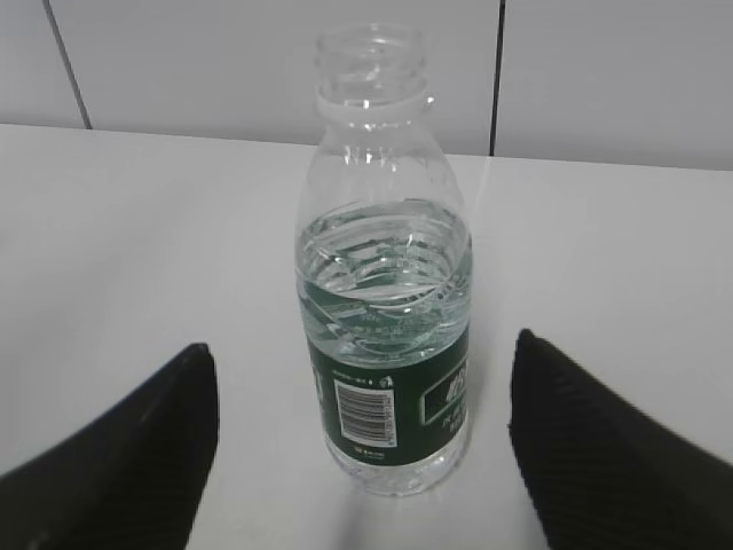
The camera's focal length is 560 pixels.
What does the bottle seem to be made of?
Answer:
Clear plastic
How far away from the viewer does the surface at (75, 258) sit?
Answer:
38.7 centimetres
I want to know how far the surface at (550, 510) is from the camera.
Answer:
10.1 centimetres
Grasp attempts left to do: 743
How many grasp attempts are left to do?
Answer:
743 grasp attempts
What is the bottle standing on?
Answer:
A flat white surface
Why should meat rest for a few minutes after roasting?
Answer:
Resting helps the meat keep its juices when it is cut.
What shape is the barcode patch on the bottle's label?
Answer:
Rectangular
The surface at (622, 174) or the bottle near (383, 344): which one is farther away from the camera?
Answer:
The surface at (622, 174)
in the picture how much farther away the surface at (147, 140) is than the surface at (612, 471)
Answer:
45.7 centimetres
